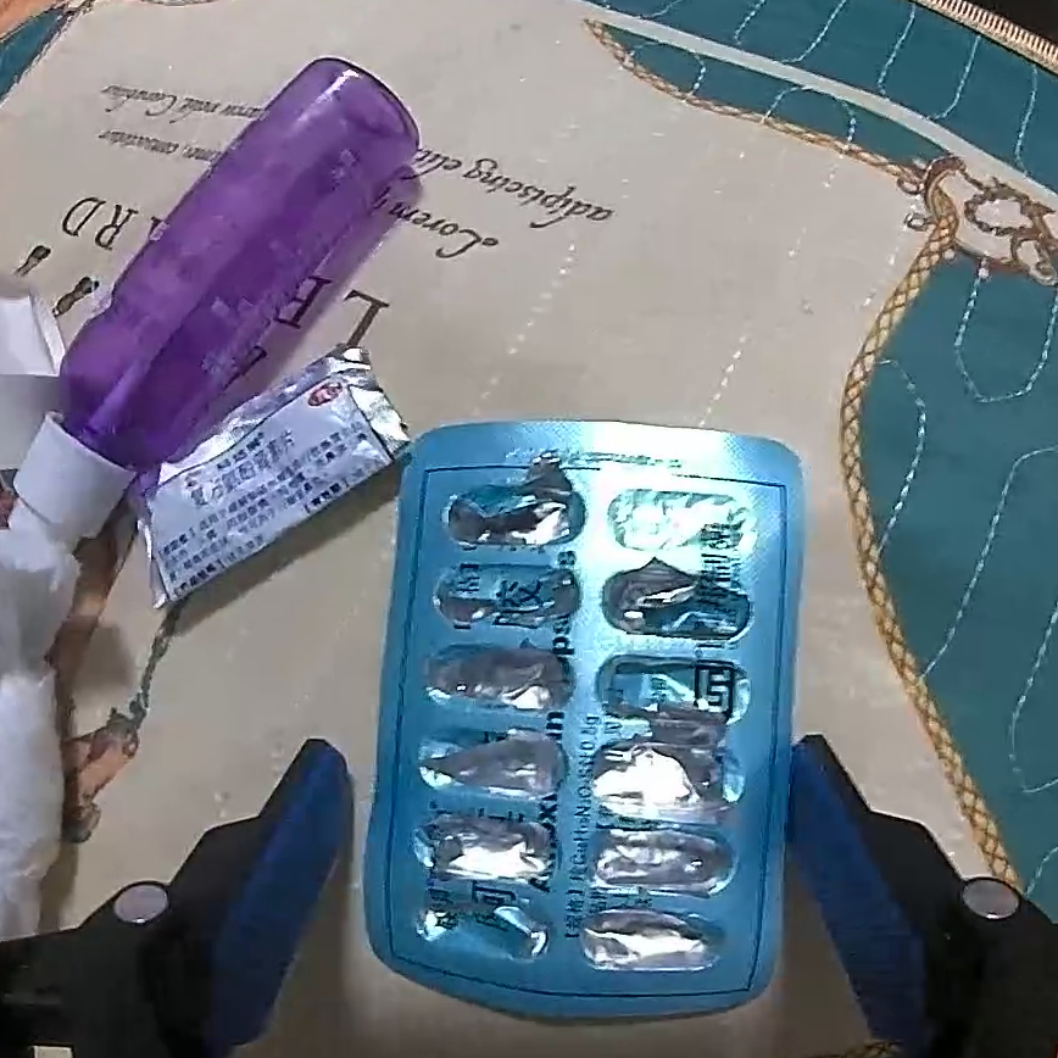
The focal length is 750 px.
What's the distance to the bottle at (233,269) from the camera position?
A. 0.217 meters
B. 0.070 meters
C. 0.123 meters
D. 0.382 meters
C. 0.123 meters
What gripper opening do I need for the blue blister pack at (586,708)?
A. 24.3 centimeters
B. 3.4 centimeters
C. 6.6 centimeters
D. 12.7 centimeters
C. 6.6 centimeters
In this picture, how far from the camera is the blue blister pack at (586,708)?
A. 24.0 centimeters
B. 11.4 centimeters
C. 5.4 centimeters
B. 11.4 centimeters
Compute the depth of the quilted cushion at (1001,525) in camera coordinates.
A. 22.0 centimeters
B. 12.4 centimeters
B. 12.4 centimeters
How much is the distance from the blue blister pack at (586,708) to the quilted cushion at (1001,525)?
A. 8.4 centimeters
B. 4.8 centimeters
A. 8.4 centimeters
